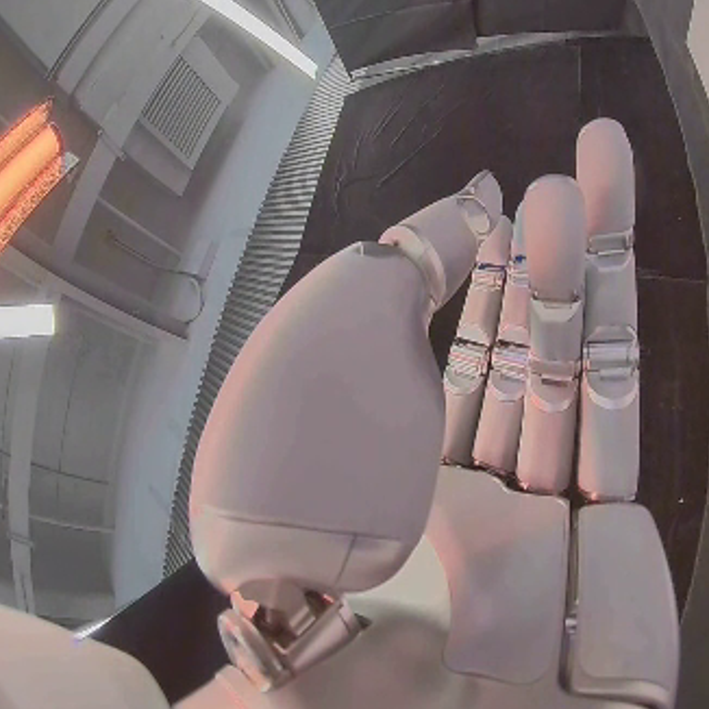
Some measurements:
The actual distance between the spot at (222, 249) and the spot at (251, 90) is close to 101 centimeters.
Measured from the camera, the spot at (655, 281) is 50 centimeters away.
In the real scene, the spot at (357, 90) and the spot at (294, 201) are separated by 56 centimeters, point to point.
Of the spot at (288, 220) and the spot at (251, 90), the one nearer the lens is the spot at (288, 220).
